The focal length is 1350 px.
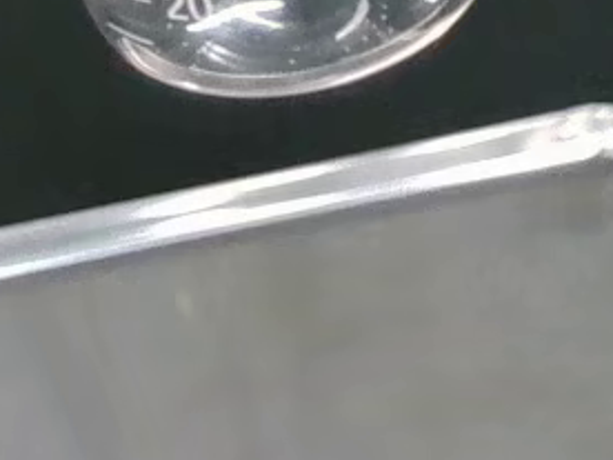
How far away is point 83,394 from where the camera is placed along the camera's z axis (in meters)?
0.345

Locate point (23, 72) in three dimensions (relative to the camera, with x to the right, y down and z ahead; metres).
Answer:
(-0.098, -0.055, 0.465)

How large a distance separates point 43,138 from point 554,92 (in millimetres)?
159

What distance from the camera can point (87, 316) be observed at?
0.366 m

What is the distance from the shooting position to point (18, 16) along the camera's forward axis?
49.4cm

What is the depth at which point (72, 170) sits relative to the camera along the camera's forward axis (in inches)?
16.42

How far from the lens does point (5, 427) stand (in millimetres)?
341

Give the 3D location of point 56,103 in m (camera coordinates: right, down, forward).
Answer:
(-0.083, -0.042, 0.447)

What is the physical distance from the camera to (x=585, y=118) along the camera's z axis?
1.281 feet

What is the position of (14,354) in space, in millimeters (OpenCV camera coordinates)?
(-79, 34, 360)

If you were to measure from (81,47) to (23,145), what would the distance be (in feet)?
0.179

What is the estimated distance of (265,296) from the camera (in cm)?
35.9

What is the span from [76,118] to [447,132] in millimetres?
121

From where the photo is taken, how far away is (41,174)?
16.46 inches

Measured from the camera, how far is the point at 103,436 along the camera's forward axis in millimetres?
333

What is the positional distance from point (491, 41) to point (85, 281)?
0.149m
